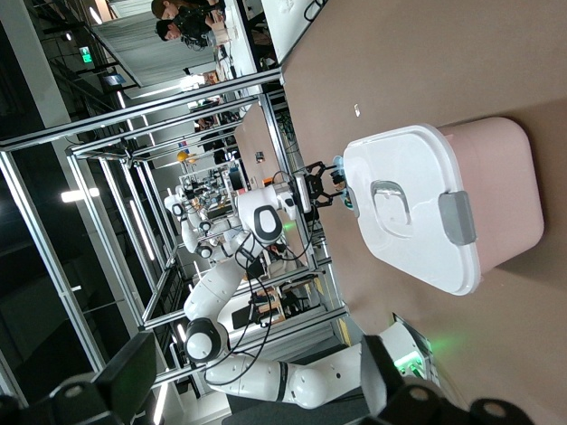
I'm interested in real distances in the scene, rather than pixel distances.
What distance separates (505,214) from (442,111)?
24.5 centimetres

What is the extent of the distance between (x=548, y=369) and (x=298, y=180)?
0.641 m

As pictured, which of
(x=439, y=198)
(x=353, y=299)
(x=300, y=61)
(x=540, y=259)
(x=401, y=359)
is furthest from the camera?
(x=353, y=299)

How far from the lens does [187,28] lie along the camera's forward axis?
8.321 ft

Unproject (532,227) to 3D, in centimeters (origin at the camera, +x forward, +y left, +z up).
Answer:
(45.8, -32.9, -2.0)

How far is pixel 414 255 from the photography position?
1.785ft

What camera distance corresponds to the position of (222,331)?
99.5cm

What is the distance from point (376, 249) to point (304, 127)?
2.904 feet

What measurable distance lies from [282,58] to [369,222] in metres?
1.010

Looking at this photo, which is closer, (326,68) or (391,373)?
(391,373)

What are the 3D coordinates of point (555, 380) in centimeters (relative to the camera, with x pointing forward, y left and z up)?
(54.2, -42.7, -26.3)

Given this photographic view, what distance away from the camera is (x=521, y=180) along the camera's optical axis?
44.8 cm

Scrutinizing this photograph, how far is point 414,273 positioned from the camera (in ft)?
1.849

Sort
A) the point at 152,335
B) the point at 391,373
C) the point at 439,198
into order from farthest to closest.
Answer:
the point at 439,198
the point at 152,335
the point at 391,373

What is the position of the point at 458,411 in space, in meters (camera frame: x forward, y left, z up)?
(0.102, -0.052, -0.059)

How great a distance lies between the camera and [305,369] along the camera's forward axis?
1022 millimetres

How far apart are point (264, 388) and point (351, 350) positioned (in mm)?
282

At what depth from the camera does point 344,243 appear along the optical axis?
56.04 inches

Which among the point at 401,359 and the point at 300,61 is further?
the point at 300,61

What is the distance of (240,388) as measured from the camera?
40.20 inches

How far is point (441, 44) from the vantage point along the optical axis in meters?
0.562

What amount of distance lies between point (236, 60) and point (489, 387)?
98.90 inches

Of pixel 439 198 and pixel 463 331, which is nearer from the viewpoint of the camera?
pixel 439 198
